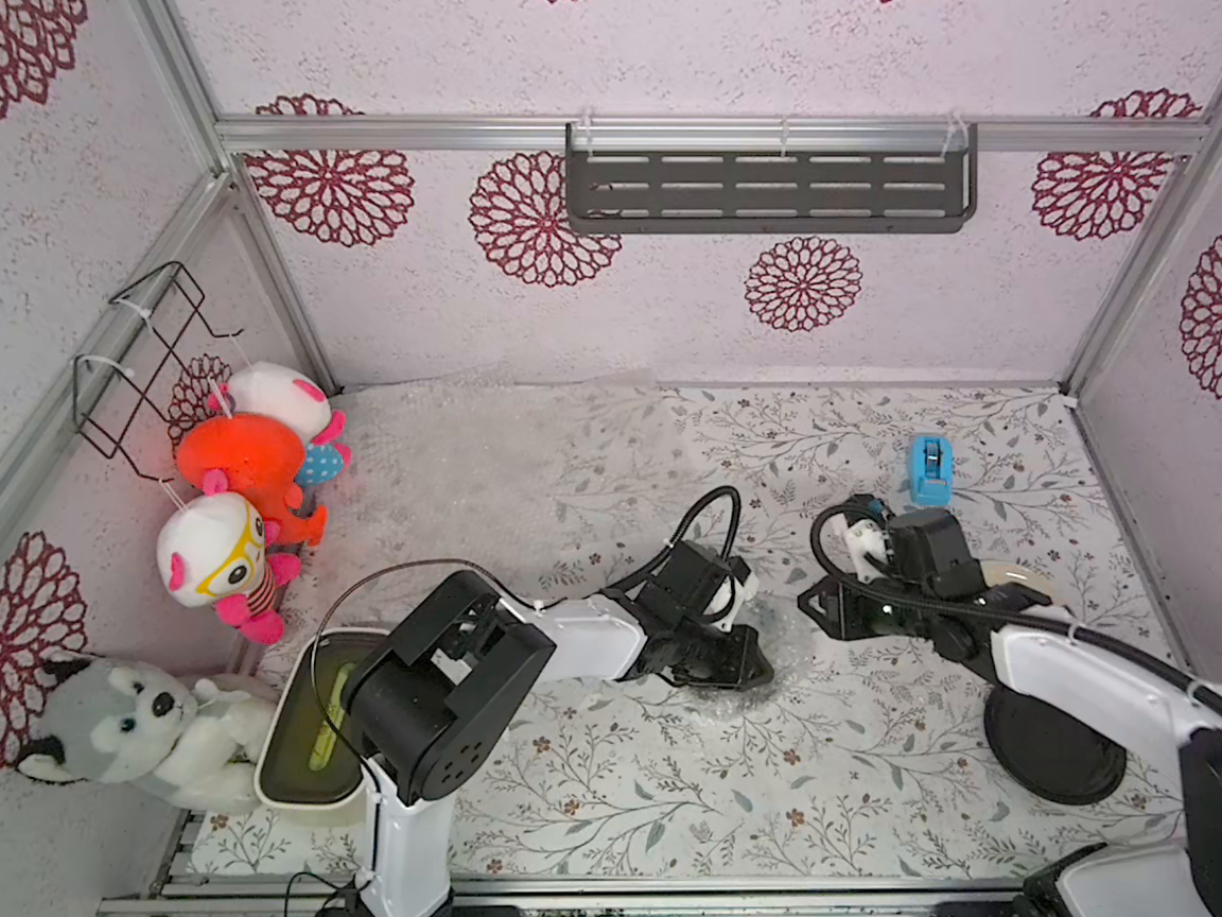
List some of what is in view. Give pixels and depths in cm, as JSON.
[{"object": "black plate", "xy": [1045, 770], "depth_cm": 84.2}, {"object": "white plush doll yellow glasses", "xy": [211, 550], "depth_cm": 81.4}, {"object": "grey husky plush toy", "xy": [196, 745], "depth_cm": 77.2}, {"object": "red orange plush toy", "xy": [250, 456], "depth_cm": 89.8}, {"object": "white pink plush toy", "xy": [284, 394], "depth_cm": 96.1}]
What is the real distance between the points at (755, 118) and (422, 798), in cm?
81.0
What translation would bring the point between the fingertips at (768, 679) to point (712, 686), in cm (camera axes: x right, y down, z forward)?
-7.0, -1.4, -7.7
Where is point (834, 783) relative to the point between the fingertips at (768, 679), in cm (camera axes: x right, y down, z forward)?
6.4, 9.7, -6.0
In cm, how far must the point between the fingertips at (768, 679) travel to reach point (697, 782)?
14.2
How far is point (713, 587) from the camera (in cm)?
79.7
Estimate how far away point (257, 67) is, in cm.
90.0
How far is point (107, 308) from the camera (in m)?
0.787
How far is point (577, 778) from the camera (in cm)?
86.2
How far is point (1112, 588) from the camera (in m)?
1.017
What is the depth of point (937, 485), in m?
1.089
